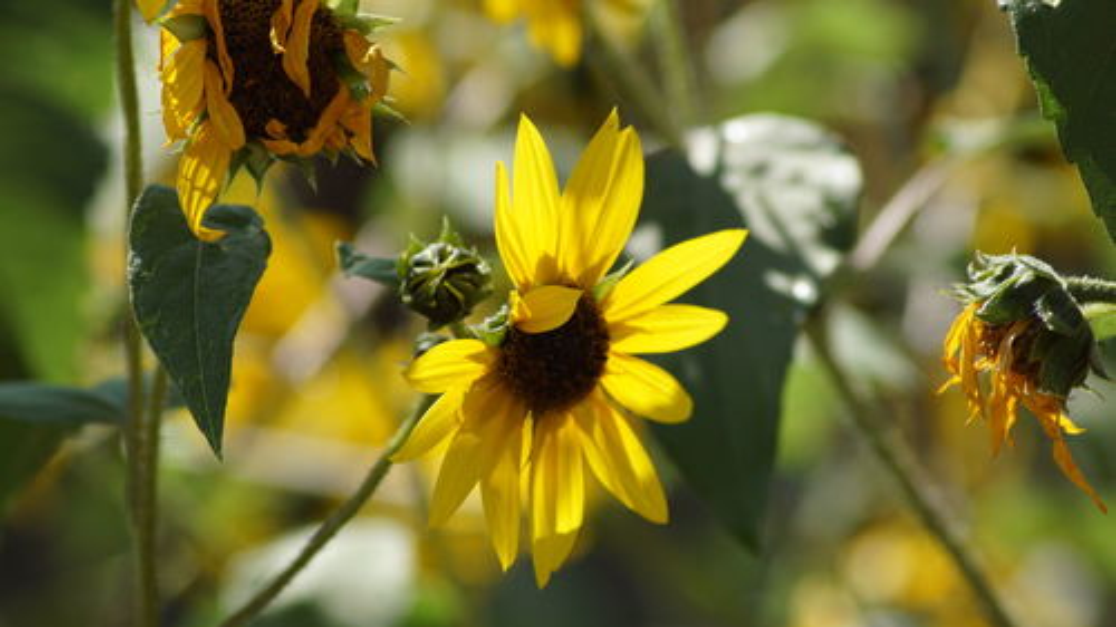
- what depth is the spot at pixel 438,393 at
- About 41.2 cm.
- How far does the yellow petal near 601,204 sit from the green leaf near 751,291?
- About 6.0 cm.
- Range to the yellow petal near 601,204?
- About 40.9 cm.
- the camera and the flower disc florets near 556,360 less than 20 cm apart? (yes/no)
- No.
